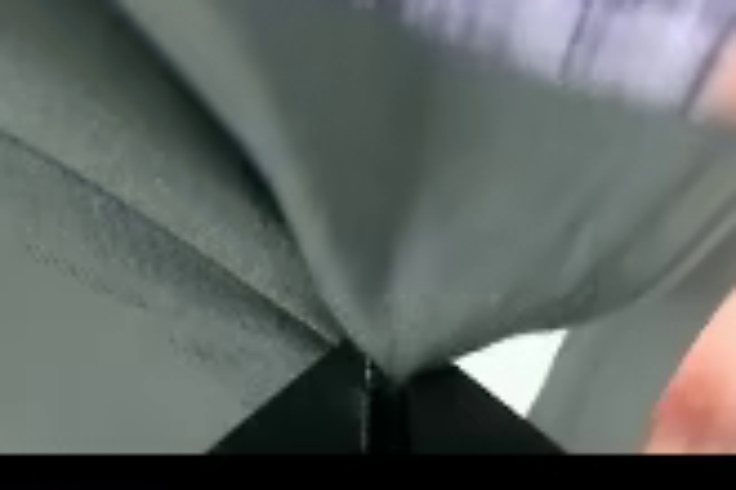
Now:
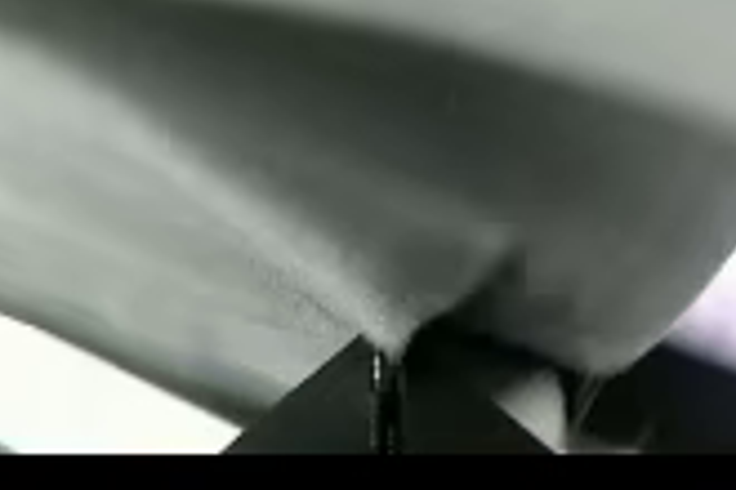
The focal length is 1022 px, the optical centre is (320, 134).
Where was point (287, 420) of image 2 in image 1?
on the gripper
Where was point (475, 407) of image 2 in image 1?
on the gripper
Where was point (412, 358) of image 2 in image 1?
on the gripper
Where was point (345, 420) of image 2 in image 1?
on the gripper
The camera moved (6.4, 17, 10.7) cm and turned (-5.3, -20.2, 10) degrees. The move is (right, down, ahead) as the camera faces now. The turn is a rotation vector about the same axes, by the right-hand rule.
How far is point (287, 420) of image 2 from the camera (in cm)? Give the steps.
In image 1: it moves with the camera, so can't triangulate
Depth ~ 14.4 cm
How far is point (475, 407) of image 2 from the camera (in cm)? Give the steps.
In image 1: it moves with the camera, so can't triangulate
Depth ~ 15.0 cm
